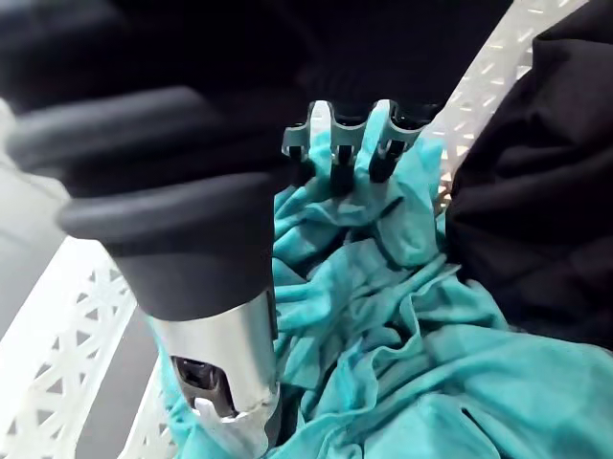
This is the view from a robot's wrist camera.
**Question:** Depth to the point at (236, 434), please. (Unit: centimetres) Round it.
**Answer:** 8

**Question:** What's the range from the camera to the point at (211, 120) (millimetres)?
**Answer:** 45

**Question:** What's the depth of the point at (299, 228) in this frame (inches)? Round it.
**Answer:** 6

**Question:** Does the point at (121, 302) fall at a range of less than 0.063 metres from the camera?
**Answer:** no

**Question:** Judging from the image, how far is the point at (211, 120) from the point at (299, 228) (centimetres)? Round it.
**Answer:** 11

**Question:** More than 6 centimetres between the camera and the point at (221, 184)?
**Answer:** no

